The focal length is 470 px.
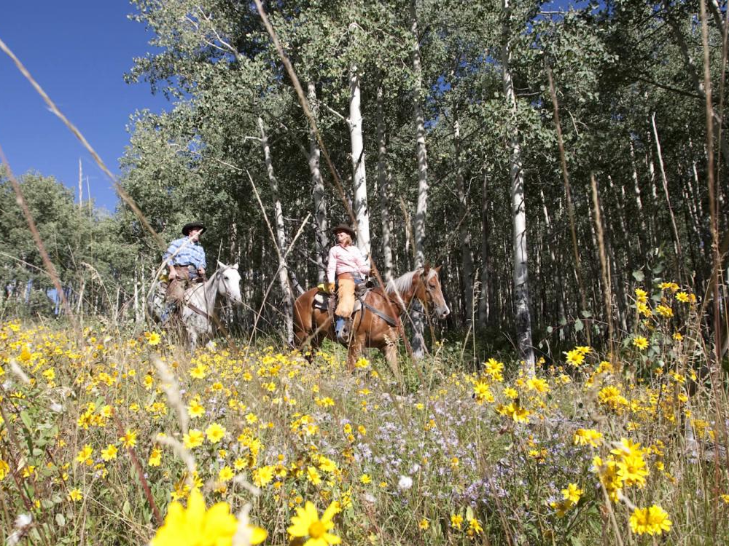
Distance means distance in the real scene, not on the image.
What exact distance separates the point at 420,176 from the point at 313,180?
11.0 ft

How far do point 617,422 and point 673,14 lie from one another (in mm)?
10188

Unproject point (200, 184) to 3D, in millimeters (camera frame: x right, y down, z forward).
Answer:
(-6179, -3327, 17549)

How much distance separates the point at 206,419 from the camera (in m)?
2.55

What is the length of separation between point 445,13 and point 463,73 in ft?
7.78

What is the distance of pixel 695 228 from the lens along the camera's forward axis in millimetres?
15296

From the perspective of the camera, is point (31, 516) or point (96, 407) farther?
point (96, 407)

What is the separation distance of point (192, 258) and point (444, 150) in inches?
509

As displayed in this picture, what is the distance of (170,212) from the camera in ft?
70.7

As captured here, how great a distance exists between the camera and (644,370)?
3352 millimetres

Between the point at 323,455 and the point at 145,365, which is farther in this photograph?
the point at 145,365

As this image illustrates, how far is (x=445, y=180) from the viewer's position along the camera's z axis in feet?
62.8

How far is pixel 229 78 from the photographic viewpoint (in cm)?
1212

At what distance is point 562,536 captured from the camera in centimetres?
175

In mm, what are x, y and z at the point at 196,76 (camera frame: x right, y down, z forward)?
(-4570, -5334, 12637)

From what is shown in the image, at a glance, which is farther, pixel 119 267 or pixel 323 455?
pixel 119 267

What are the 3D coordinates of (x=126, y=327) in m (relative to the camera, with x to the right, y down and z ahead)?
(-1.92, 0.44, 3.74)

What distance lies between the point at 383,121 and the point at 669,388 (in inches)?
562

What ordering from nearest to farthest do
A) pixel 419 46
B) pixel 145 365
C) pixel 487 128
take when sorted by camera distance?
pixel 145 365, pixel 487 128, pixel 419 46

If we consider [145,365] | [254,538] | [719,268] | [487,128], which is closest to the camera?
[254,538]

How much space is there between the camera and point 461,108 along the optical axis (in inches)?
577

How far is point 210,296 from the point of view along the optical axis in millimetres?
8629

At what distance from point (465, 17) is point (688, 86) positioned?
6806mm
